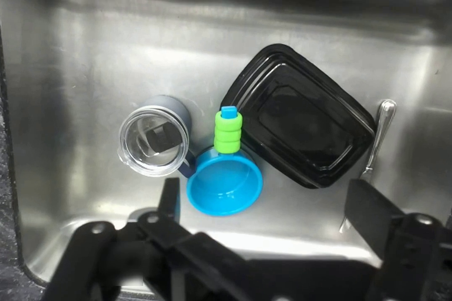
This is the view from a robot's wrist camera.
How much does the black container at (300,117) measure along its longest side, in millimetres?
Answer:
Best guess, 215mm.
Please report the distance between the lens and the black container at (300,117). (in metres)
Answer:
Approximately 0.431m.
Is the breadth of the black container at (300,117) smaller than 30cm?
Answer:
yes
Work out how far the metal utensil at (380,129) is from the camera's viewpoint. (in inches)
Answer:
18.1in from the camera.
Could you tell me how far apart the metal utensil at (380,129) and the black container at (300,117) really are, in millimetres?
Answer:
roughly 131mm
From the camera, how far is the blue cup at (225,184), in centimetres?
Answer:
51.7cm from the camera.
